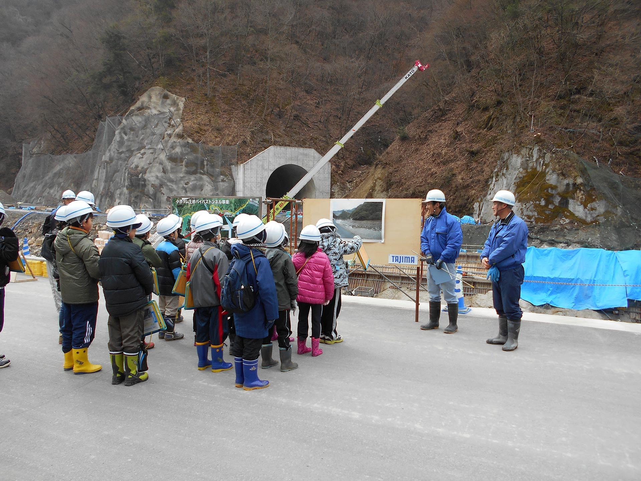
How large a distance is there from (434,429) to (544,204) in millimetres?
16577

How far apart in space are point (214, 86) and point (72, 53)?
1831cm

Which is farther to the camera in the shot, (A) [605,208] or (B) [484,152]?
(B) [484,152]

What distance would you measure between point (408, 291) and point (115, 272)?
863 cm

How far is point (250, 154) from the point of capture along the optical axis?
31141 mm

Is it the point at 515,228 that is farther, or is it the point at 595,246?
the point at 595,246

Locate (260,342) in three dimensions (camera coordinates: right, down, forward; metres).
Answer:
(-0.64, 1.09, 4.51)

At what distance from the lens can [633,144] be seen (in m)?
18.9

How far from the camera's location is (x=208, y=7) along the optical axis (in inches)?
1390

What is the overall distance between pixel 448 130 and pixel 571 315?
19.0m

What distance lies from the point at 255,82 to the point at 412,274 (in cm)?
3052

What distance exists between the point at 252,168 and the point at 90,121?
21625 mm

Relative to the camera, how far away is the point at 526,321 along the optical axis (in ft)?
22.6

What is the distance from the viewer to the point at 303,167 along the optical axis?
30.7 meters

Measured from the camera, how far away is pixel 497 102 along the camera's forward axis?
23578 mm

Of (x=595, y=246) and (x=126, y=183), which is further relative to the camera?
(x=126, y=183)

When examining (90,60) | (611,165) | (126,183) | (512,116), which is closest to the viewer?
(611,165)

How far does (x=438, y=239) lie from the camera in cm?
655

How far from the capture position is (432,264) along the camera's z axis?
6488 mm

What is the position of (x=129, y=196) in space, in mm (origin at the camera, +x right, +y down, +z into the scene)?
(-13727, -3183, 30359)

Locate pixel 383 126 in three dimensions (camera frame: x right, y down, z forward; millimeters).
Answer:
(5392, -9769, 36156)

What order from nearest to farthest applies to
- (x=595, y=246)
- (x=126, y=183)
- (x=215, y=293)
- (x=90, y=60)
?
1. (x=215, y=293)
2. (x=595, y=246)
3. (x=126, y=183)
4. (x=90, y=60)

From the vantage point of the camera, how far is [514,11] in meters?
22.5
